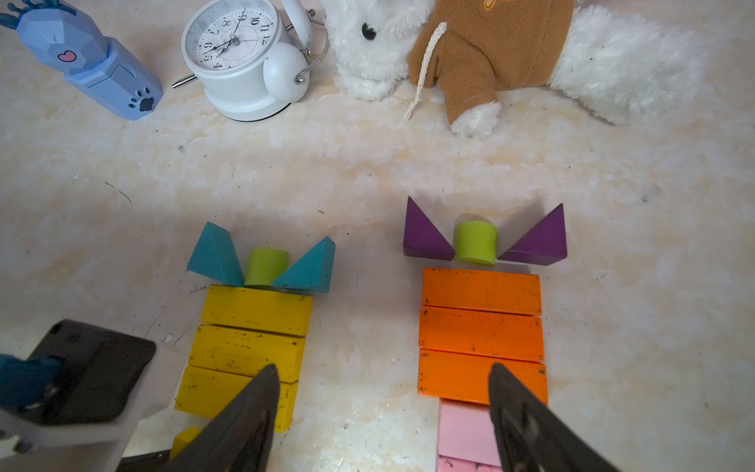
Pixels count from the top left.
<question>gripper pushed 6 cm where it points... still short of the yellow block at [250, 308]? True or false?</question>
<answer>true</answer>
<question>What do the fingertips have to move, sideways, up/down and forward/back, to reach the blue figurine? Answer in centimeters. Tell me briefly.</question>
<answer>Shift 27.6 cm left, 9.1 cm up and 25.1 cm forward.</answer>
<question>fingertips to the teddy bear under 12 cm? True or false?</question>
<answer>false</answer>
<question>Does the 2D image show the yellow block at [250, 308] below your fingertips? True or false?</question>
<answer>False.</answer>
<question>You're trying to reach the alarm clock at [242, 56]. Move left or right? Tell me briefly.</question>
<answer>The alarm clock at [242, 56]? left.</answer>
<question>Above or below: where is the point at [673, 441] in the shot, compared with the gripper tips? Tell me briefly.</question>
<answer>The point at [673, 441] appears below the gripper tips in the shot.</answer>
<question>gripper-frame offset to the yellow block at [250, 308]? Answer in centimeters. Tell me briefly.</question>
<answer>It's 11.0 cm left, 6.5 cm down and 10.9 cm forward.</answer>
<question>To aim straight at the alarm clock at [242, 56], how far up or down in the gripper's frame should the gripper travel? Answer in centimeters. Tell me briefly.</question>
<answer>That's 11.7 cm up, gripper frame.</answer>
